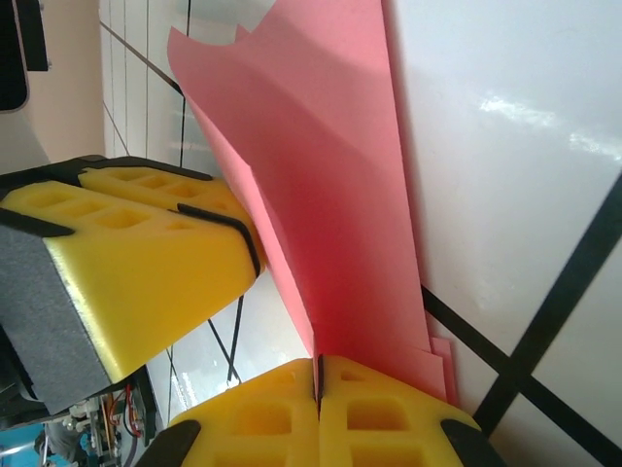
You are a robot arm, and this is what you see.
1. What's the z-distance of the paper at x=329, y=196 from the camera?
3.8 in
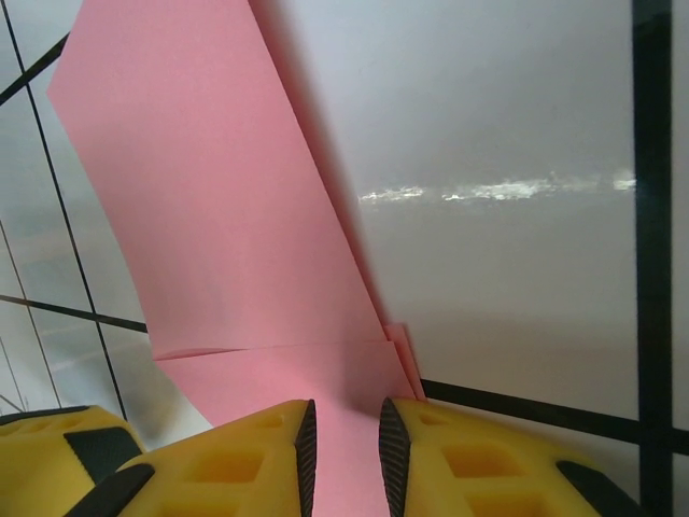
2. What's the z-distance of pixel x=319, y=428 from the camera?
4.3 in
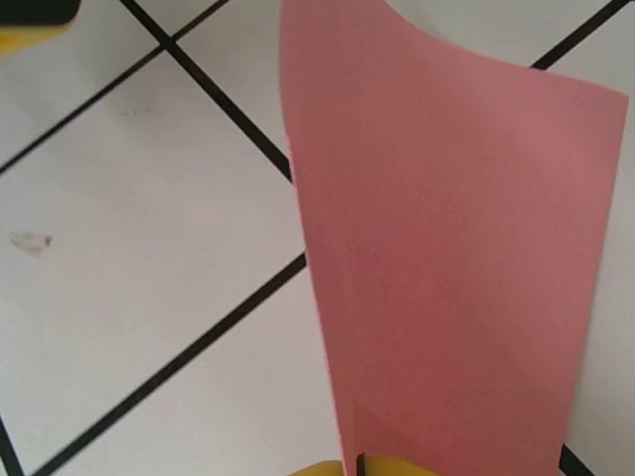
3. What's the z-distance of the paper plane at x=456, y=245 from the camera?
5.5 in
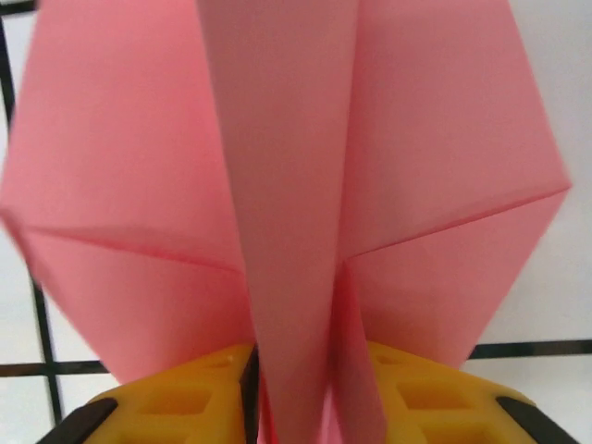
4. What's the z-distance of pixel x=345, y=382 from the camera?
3.3 in
